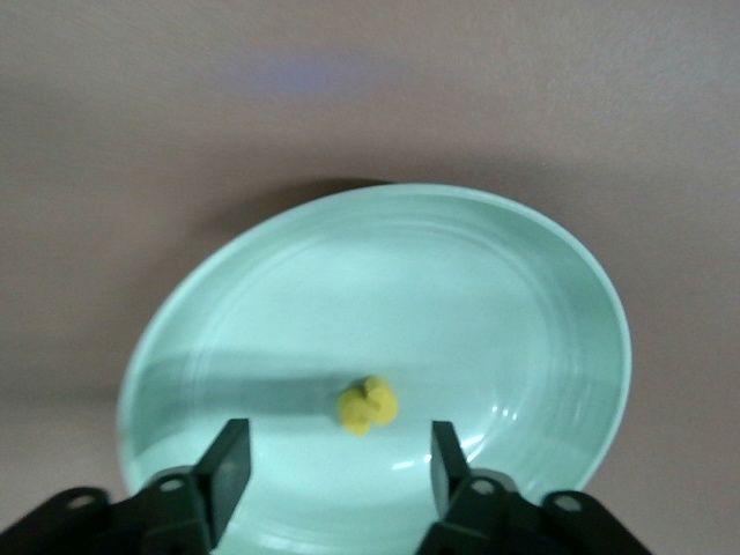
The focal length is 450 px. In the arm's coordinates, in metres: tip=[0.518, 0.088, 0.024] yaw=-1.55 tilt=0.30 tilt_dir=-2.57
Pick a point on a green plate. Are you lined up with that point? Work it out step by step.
Green plate: at (448, 291)
Going straight down, the gripper lands at: (336, 402)
Gap right in the image ≈ 0.046 m
Gap up in the image ≈ 0.046 m
Image right, in the arm's axes = (cos(yaw), sin(yaw)) = (cos(-1.55), sin(-1.55)) = (0.021, -1.000)
Image up, in the arm's axes = (-sin(yaw), cos(yaw)) = (1.000, 0.021)
Move = gap right × image right + gap up × image up = 0.046 × (0.021, -1.000) + 0.046 × (1.000, 0.021) = (0.047, -0.045) m
Target = tip + move = (0.518, 0.088) + (0.047, -0.045) = (0.565, 0.043) m
Distance to move = √(0.047² + (-0.045)²) = 0.065 m
Lined up (within 0.02 m)? 0.065 ≥ 0.02, so no
